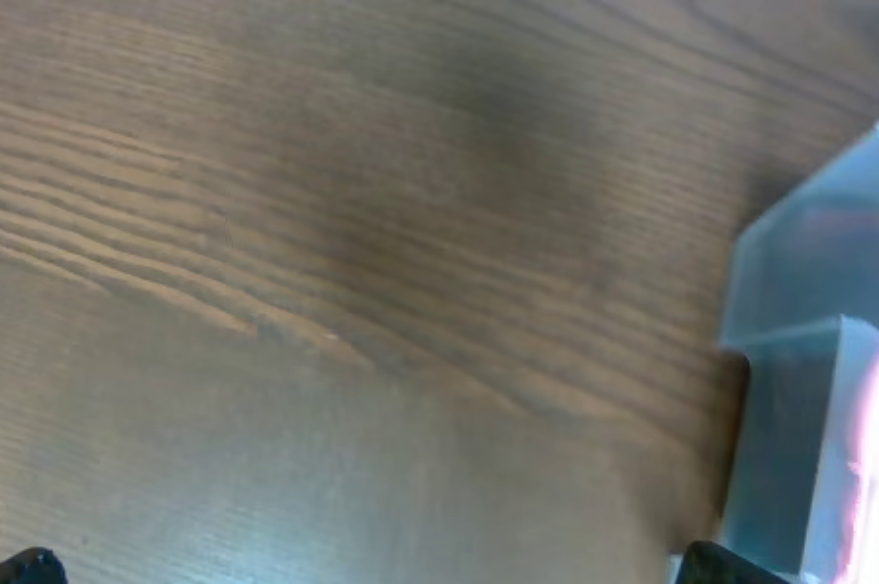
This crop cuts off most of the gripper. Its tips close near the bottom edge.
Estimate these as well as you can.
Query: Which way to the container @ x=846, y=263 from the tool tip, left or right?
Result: That's right.
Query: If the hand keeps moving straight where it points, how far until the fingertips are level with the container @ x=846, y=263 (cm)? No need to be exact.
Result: Something like 14 centimetres.
